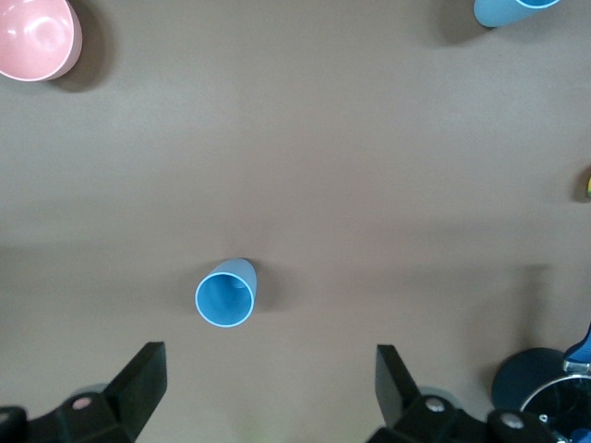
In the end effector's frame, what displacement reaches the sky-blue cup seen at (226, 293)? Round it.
Left by 9 centimetres, down by 9 centimetres and forward by 38 centimetres
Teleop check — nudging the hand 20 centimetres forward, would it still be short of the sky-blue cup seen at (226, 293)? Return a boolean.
True
